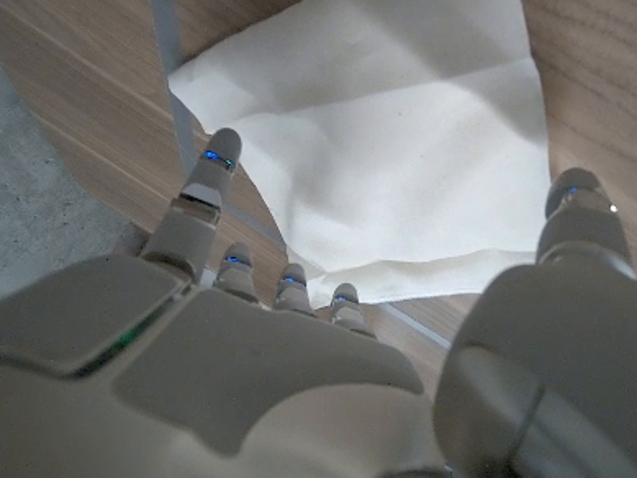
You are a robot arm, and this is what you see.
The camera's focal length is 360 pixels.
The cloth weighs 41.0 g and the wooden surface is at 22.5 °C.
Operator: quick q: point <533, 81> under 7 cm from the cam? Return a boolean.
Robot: false
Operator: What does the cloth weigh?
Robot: The cloth weighs 41.0 g.
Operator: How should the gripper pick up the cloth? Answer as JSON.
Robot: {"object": "cloth", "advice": "Pinch an edge gently between the fingers and lift slowly."}
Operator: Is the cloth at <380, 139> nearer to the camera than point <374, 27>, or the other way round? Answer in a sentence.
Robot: Point <374, 27> sits closer.
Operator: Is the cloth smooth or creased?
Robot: The cloth is creased.
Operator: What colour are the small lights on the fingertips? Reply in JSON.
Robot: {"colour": "blue"}
